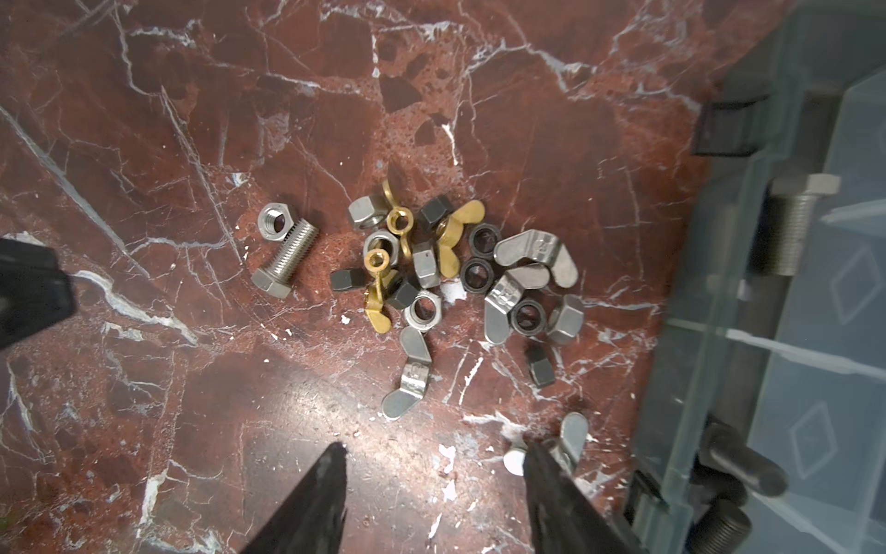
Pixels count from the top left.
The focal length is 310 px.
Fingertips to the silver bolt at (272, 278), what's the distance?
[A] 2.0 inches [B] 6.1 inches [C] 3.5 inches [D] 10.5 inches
B

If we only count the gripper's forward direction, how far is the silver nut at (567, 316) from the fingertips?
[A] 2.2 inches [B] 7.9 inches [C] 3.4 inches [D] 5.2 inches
C

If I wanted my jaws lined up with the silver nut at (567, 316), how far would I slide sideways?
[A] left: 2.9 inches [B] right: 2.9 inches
B

